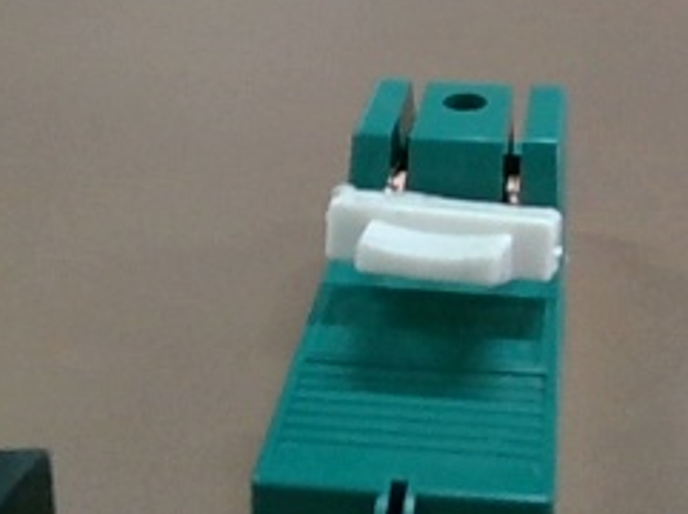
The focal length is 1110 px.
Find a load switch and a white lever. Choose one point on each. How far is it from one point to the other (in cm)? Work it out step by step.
Load switch: pixel (418, 398), depth ~ 16.9 cm
White lever: pixel (443, 241), depth ~ 17.4 cm
Offset across the image ~ 2.4 cm
Depth offset = 17.4 - 16.9 = 0.5 cm
Distance = sqrt(offset across the image**2 + depth offset**2) = sqrt(2.4**2 + 0.5**2) = 2.5 cm
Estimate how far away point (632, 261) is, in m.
0.258
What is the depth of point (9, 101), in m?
0.337
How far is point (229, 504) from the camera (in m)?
0.188
